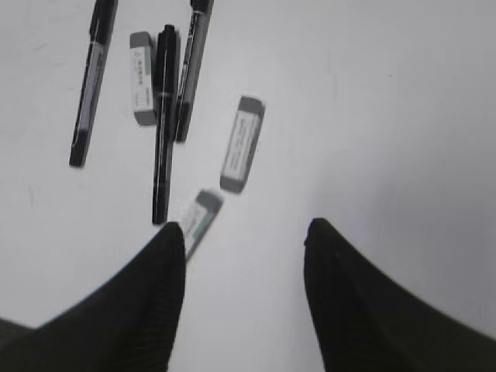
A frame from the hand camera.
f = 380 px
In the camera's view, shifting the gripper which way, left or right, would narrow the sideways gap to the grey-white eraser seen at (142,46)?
Left
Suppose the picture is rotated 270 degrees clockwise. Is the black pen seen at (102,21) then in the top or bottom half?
Bottom
